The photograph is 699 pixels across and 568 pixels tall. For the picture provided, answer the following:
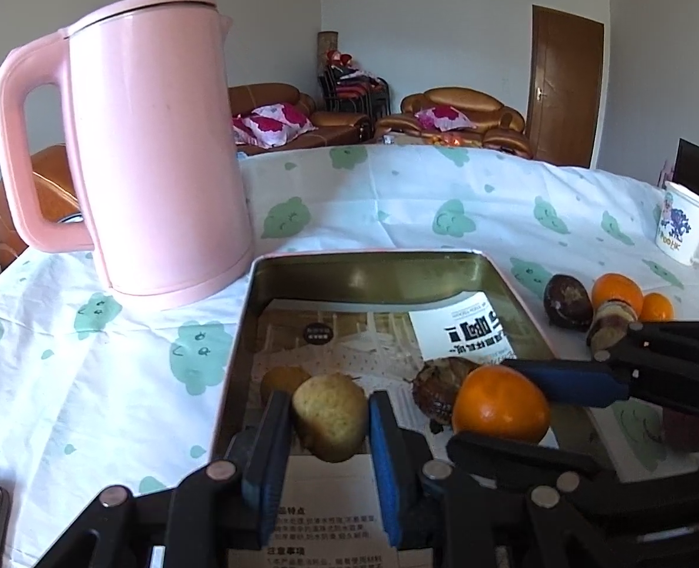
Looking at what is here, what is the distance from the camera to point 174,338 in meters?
0.217

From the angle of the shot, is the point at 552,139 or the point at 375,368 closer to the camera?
the point at 375,368

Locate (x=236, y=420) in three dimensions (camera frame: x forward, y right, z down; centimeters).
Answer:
(14.2, -4.9, 5.9)

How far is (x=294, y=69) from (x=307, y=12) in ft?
2.926

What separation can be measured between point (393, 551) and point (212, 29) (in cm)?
31.8

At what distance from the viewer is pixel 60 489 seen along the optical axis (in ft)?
0.381

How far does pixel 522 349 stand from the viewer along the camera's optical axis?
0.586 ft

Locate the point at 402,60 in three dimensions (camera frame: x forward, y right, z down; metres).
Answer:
(3.709, 0.667, -2.701)

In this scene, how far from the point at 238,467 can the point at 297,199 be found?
0.324 m

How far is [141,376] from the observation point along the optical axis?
0.616 feet

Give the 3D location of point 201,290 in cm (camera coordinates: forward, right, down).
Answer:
(25.5, -11.1, 0.4)

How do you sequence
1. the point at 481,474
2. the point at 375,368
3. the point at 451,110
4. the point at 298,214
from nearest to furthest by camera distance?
the point at 481,474 → the point at 375,368 → the point at 298,214 → the point at 451,110

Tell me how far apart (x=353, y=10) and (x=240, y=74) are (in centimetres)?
193.2

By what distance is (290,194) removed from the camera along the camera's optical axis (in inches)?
14.59

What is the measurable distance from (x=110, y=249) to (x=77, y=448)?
5.71 inches

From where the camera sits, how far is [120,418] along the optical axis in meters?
0.160

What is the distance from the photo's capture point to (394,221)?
36.9 centimetres

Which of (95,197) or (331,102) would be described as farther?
(331,102)

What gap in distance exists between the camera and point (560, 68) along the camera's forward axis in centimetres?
304.6

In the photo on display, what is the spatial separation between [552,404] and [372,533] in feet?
0.331

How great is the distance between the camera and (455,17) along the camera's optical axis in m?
3.199

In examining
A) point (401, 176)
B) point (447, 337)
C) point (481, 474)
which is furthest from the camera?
point (401, 176)

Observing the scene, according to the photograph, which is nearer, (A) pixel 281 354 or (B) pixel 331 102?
(A) pixel 281 354
